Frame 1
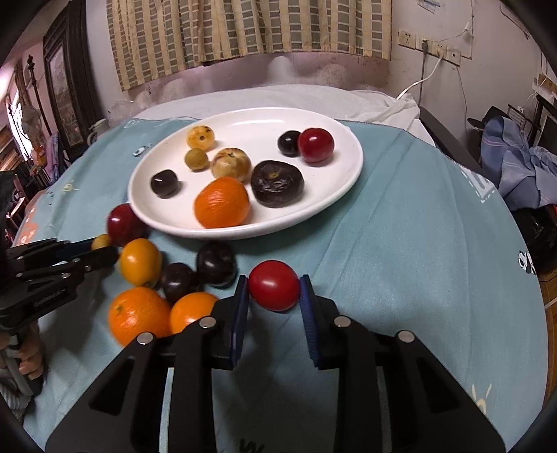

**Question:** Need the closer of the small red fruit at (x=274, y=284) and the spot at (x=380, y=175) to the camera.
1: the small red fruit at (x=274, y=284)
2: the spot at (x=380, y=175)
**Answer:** 1: the small red fruit at (x=274, y=284)

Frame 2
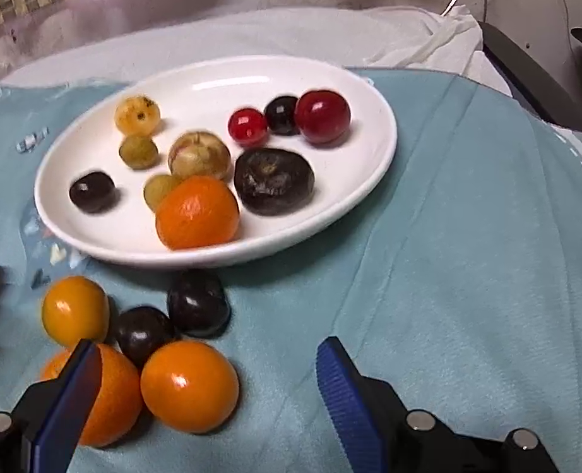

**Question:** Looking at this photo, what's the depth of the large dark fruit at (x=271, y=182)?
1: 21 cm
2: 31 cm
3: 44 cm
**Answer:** 1: 21 cm

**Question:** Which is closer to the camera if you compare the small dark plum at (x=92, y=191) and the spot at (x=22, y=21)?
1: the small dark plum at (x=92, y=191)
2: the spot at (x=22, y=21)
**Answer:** 1: the small dark plum at (x=92, y=191)

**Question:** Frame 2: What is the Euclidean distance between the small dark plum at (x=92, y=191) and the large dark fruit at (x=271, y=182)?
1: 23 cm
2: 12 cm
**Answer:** 2: 12 cm

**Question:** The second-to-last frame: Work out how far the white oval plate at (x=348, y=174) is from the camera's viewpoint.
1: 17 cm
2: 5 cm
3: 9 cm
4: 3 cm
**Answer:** 1: 17 cm

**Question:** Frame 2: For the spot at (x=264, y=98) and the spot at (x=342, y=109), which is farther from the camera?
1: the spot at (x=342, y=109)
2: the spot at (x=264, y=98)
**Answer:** 2: the spot at (x=264, y=98)

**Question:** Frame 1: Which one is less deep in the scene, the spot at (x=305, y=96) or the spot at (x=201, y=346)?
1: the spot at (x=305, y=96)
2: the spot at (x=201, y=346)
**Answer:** 2: the spot at (x=201, y=346)

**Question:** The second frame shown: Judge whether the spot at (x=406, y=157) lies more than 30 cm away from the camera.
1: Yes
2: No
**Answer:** 2: No

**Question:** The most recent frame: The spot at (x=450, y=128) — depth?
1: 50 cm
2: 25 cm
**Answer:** 2: 25 cm

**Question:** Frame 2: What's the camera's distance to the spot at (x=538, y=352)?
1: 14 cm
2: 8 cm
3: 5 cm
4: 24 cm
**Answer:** 1: 14 cm

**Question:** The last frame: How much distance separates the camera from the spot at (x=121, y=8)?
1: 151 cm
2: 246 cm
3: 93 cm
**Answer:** 3: 93 cm

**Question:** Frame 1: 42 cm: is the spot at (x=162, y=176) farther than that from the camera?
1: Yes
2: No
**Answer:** 2: No

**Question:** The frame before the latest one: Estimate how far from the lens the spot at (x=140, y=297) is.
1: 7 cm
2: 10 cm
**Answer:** 2: 10 cm

